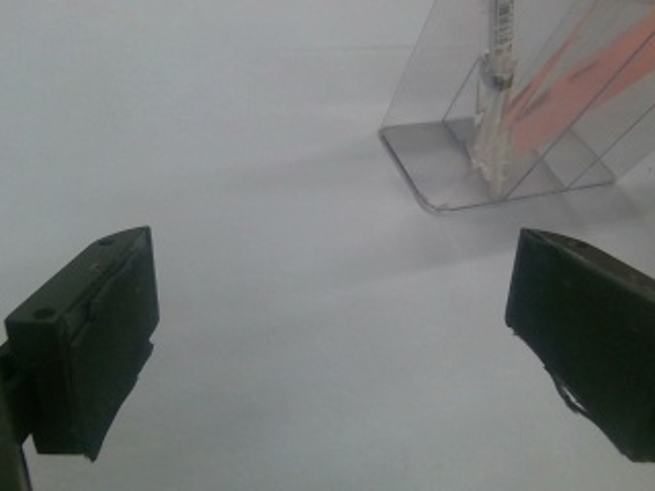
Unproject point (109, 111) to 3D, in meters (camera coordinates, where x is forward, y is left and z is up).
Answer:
(0.197, 0.101, 0.062)

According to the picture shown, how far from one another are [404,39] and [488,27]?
137 millimetres

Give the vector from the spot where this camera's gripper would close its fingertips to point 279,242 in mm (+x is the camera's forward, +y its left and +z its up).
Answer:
(66, 19, 3)

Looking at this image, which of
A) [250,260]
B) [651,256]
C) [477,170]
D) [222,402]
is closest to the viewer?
[222,402]

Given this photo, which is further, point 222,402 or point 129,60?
point 129,60

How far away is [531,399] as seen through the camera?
0.543ft

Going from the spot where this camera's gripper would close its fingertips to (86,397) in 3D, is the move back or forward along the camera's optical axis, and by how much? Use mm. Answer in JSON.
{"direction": "back", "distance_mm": 48}

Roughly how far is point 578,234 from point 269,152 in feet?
0.50

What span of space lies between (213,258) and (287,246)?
0.098 ft

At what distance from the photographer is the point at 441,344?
16.9cm

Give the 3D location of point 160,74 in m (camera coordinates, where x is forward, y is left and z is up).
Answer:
(0.221, 0.086, 0.088)

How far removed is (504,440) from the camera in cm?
15.4

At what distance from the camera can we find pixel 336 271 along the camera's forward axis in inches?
6.96

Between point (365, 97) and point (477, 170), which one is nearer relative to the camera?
point (477, 170)

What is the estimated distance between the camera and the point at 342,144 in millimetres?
223

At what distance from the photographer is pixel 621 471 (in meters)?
0.16

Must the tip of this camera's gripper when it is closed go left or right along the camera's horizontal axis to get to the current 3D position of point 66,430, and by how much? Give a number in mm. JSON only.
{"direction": "left", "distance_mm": 38}

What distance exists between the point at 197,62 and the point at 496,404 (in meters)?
0.21

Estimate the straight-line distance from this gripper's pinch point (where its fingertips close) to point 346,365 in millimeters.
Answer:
59

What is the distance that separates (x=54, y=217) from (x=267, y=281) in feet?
0.28

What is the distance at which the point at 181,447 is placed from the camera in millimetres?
126

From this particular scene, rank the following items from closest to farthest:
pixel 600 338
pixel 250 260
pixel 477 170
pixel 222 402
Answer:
pixel 600 338
pixel 222 402
pixel 250 260
pixel 477 170

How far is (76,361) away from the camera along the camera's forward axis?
0.06m

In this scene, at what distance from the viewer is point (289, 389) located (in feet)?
0.47

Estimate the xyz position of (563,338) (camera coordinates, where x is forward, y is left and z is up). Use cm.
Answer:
(8.9, -4.5, -1.8)

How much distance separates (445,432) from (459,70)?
140mm

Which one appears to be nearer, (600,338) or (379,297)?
(600,338)
